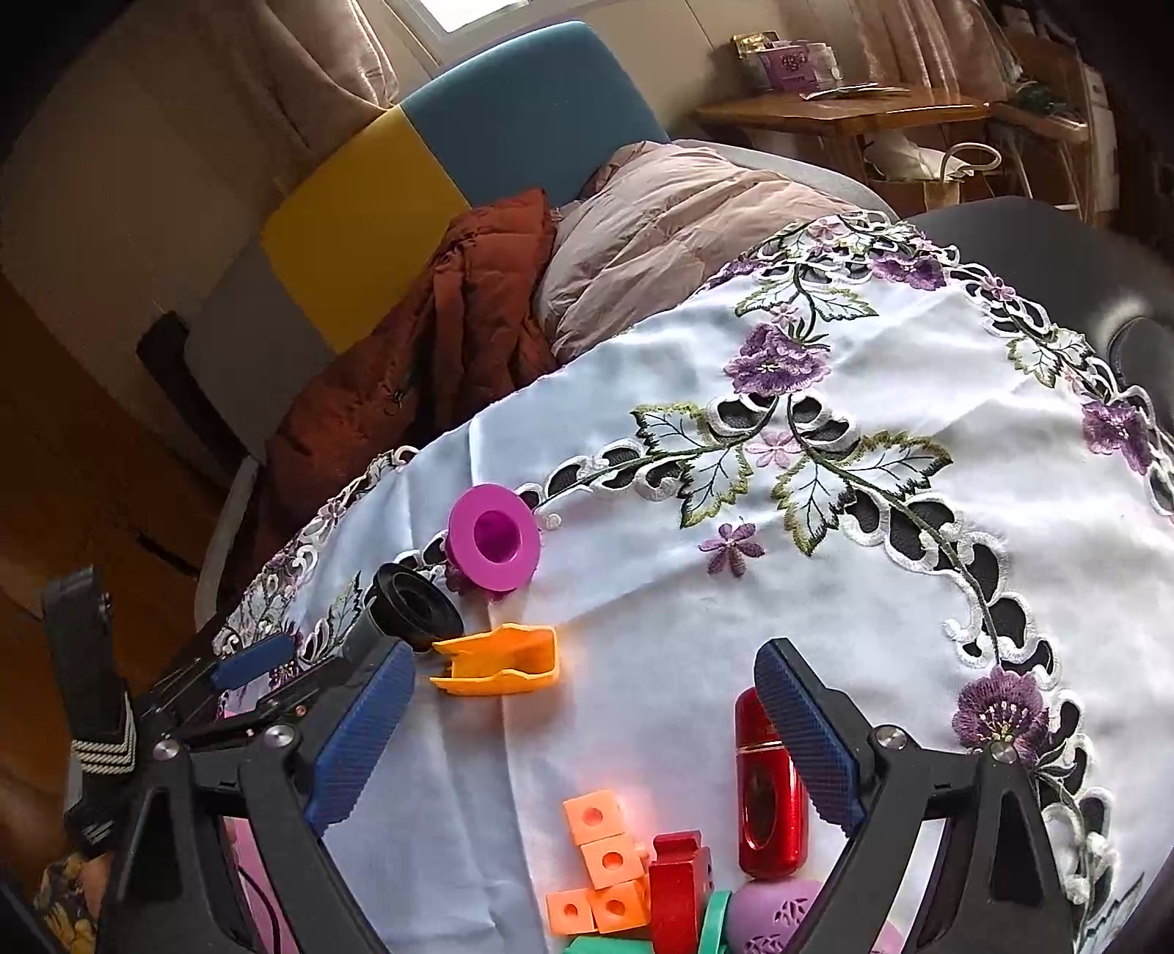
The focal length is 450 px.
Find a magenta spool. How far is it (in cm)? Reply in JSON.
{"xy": [495, 544], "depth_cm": 24.3}
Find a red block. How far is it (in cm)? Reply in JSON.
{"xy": [679, 875], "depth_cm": 10.9}
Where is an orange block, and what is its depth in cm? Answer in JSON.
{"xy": [613, 859], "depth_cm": 13.1}
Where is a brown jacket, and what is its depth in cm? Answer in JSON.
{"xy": [462, 343], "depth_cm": 51.8}
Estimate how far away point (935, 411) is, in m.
0.177
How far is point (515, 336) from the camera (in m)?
0.498
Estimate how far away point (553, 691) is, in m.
0.201
